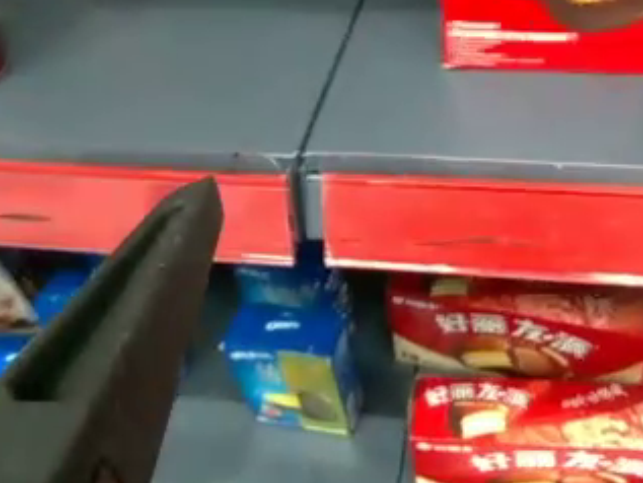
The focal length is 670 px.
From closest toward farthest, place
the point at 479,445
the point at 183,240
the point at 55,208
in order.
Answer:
the point at 183,240 < the point at 55,208 < the point at 479,445

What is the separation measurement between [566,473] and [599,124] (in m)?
0.355

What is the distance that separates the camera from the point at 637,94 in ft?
0.917

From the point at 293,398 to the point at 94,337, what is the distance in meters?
0.558

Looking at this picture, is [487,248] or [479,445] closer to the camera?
[487,248]

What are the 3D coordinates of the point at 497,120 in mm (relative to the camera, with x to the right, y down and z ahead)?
(77, -53, 281)

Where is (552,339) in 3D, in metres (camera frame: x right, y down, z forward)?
(0.212, 0.091, 0.587)

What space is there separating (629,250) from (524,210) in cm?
4.6

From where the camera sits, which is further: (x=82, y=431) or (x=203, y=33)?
(x=203, y=33)

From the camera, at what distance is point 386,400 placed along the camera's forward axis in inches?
26.21

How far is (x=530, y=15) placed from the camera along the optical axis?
285 millimetres

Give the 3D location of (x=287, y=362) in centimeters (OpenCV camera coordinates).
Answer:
(-2.8, 10.4, 59.3)

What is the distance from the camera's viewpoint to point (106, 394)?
0.264 ft

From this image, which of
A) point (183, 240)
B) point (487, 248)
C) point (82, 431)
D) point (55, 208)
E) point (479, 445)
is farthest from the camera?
point (479, 445)

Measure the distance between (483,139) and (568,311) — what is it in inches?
13.60

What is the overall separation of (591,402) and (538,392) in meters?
0.042

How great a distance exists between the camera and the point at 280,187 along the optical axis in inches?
11.28

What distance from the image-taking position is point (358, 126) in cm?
29.4

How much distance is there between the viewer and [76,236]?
12.85 inches

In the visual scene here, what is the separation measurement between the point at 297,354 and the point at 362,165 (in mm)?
328

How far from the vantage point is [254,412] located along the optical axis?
666 millimetres

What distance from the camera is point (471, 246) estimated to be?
27.4cm

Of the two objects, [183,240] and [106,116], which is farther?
[106,116]
